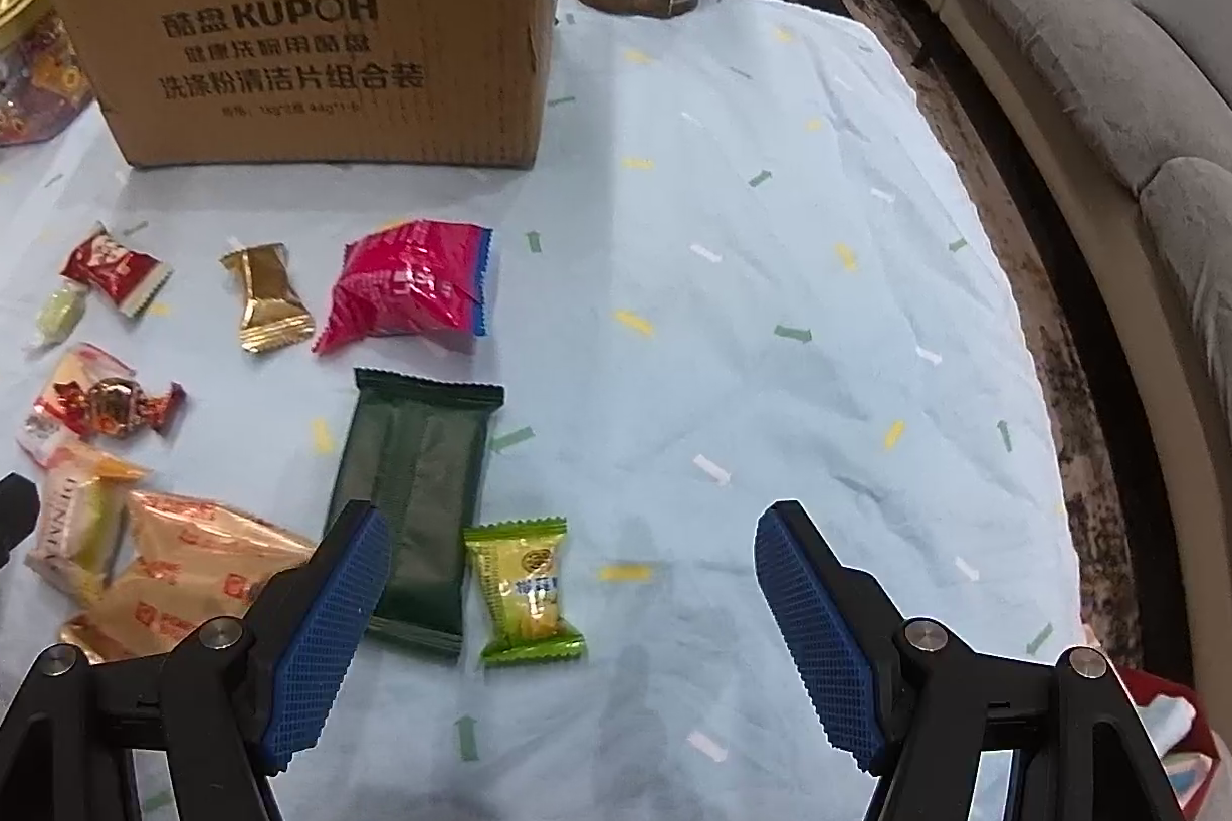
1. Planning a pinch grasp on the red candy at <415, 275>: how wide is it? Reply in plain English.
Probably around 3.9 cm.
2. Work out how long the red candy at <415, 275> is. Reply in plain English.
around 5.7 cm
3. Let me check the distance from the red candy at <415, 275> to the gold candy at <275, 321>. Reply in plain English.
Best guess: 6.6 cm.
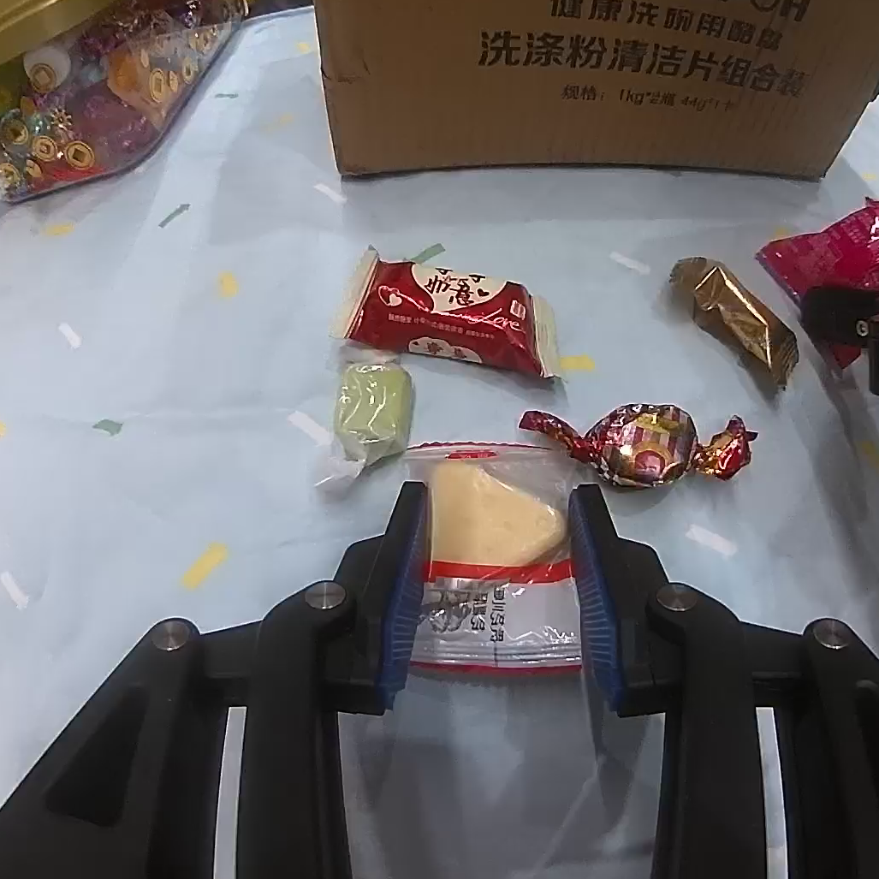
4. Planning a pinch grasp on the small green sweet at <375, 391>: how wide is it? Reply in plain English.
Probably around 2.0 cm.
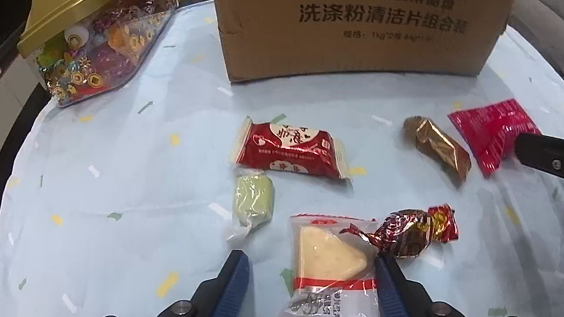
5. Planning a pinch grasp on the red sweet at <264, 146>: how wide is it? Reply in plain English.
Probably around 2.4 cm.
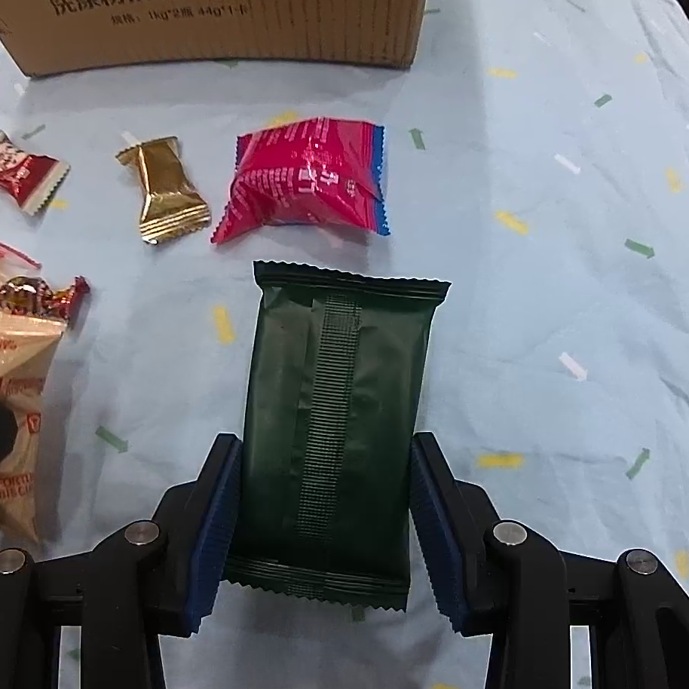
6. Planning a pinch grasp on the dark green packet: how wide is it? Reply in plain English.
Probably around 4.3 cm.
